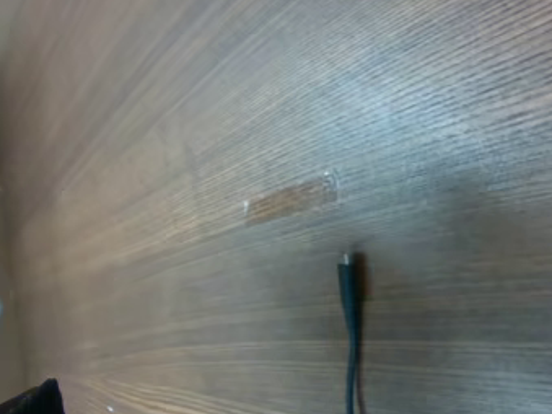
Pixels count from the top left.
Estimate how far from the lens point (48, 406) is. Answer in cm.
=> 9.3 centimetres
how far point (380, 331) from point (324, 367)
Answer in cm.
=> 5.2 centimetres
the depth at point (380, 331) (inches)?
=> 10.3 inches
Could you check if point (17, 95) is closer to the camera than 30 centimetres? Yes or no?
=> no
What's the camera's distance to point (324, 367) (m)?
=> 0.298 metres
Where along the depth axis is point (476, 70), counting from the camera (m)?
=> 0.212 metres
